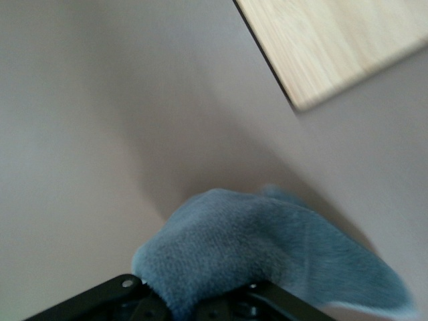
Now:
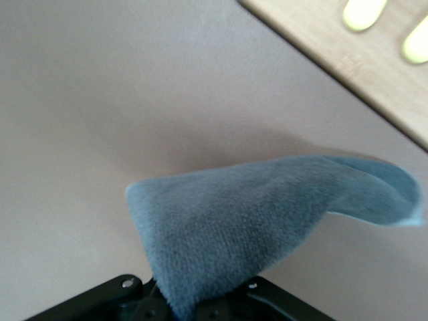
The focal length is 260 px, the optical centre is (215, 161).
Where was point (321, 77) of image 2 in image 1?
out of view
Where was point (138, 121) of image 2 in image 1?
out of view
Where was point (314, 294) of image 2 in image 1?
[92, 96]
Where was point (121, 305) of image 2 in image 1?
on the gripper
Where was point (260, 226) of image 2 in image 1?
moved
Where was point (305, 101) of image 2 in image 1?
out of view
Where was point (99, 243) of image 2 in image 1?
out of view
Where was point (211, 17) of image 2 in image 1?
out of view
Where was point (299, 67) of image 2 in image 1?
out of view
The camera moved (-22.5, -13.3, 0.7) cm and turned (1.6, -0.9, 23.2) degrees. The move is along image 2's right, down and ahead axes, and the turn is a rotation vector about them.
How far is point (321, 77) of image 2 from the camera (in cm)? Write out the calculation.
In image 1: out of view, so can't triangulate
Depth by eye ≈ 20.2 cm
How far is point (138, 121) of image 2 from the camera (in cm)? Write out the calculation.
In image 1: out of view, so can't triangulate
Depth by eye ≈ 23.6 cm
